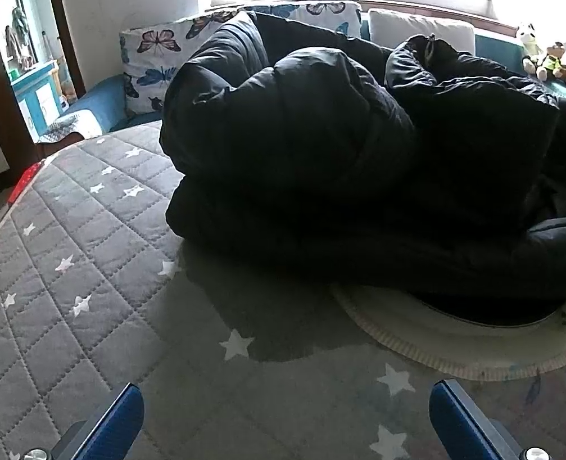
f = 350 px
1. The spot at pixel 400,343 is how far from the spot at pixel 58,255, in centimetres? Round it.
~36 centimetres
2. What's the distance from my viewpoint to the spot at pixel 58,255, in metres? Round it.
It's roughly 0.33 metres from the lens.
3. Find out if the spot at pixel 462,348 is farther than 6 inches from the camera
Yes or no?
Yes
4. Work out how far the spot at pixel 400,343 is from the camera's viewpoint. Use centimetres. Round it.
Maybe 23 centimetres.
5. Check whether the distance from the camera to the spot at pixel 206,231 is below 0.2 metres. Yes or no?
No
